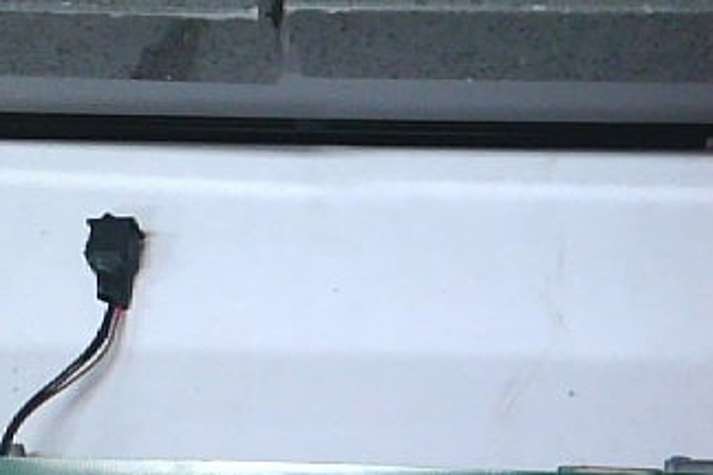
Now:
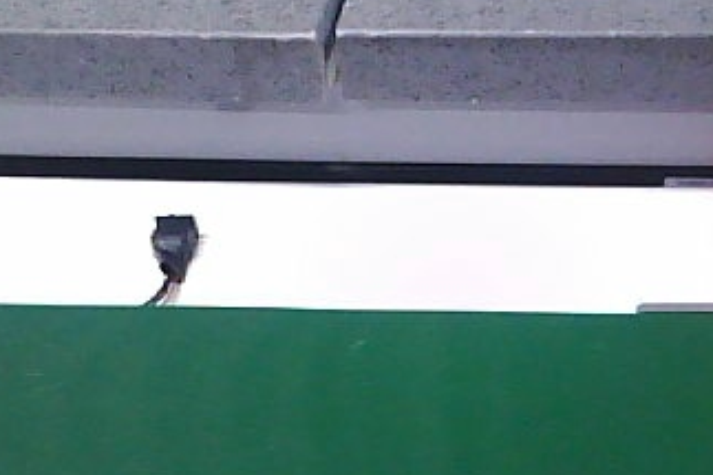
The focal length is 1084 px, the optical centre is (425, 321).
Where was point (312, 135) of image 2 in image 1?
[270, 99]
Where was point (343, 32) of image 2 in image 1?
[293, 7]
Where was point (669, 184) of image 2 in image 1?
[712, 147]
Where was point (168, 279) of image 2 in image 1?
[110, 307]
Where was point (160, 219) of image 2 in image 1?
[94, 223]
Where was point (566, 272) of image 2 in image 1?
[582, 292]
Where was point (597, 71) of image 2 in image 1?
[625, 51]
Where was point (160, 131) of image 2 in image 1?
[83, 94]
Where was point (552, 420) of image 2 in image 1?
out of view
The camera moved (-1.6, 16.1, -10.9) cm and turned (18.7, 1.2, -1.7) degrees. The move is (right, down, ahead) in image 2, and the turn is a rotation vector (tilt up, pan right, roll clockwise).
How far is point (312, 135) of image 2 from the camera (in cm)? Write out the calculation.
Same point in image 1: (270, 99)
Lens distortion: small
Without the rotation = (270, 99) rotated by (-18.7, -1.2, 1.7) degrees = (250, 452)
Disparity in y = 452 − 135 = 317 px
Pixels from centre = 452 − 321 = 131 px
Depth = (focal length × move down − pixels from centre × move ahead) ÷ disparity = (1084 × 16.1 − 131 × (-10.9)) ÷ 317 = (17452.4 − (-1427.9)) ÷ 317 = 18880.3 ÷ 317 = 59.6 cm
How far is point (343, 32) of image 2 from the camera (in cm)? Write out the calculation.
Same point in image 1: (293, 7)
Lens distortion: small
Without the rotation = (293, 7) rotated by (-18.7, -1.2, 1.7) degrees = (279, 365)
Disparity in y = 365 − 32 = 333 px
Pixels from centre = 365 − 321 = 44 px
Depth = (focal length × move down − pixels from centre × move ahead) ÷ disparity = (1084 × 16.1 − 44 × (-10.9)) ÷ 333 = (17452.4 − (-479.6)) ÷ 333 = 17932 ÷ 333 = 53.8 cm
